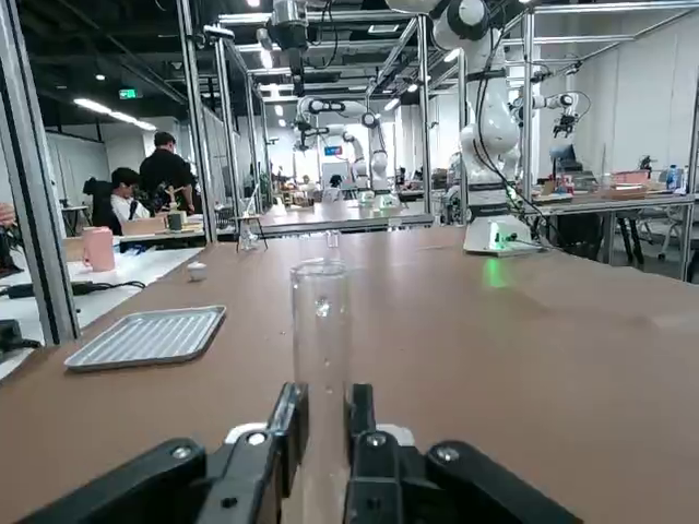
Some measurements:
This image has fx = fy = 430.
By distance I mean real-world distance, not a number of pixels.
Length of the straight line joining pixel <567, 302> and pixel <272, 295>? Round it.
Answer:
Looks like 24 in.
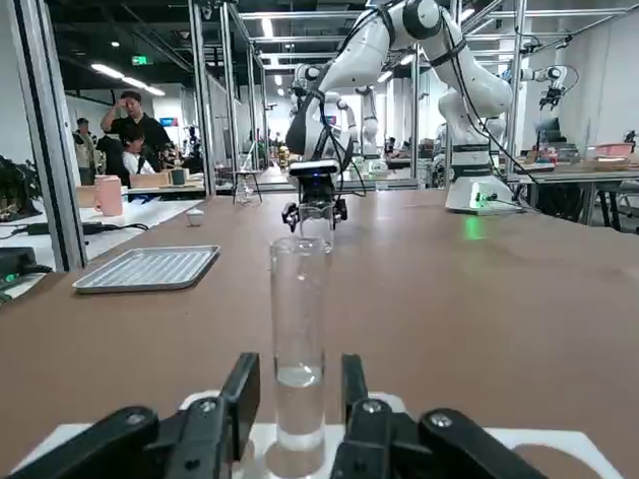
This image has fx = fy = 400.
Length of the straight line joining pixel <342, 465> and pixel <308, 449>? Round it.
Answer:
Looks like 3 in.
